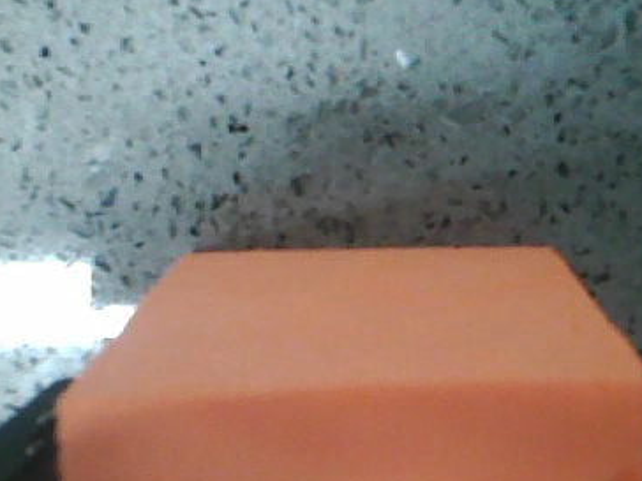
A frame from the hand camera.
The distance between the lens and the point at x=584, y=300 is 0.115 m.
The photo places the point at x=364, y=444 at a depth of 0.089 m.
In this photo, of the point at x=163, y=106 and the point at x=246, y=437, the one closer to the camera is the point at x=246, y=437.
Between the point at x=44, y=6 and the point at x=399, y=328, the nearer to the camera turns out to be the point at x=399, y=328.
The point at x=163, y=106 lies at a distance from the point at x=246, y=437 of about 0.071 m.
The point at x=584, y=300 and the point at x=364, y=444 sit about 0.042 m from each other.
